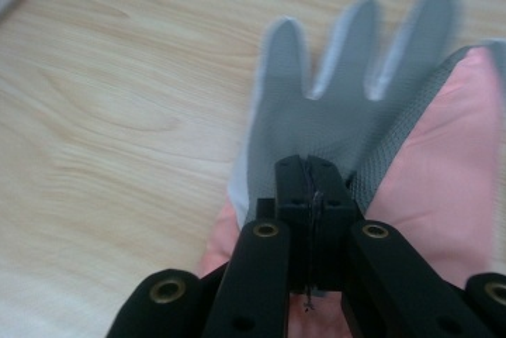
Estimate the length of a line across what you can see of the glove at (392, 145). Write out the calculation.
Real size ≈ 11.4 cm
Edges: (251, 128), (496, 159)
Apparent size = √((496 - 251)² + (159 - 128)²) = 247 px
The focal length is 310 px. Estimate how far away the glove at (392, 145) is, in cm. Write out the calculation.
Distance = focal length × real size / apparent size = 310 × 11.4 / 247 = 14.3 cm
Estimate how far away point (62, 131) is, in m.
0.168
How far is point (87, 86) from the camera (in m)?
0.179
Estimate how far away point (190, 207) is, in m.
0.147
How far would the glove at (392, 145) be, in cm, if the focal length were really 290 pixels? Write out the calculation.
Distance = focal length × real size / apparent size = 290 × 11.4 / 247 = 13.4 cm
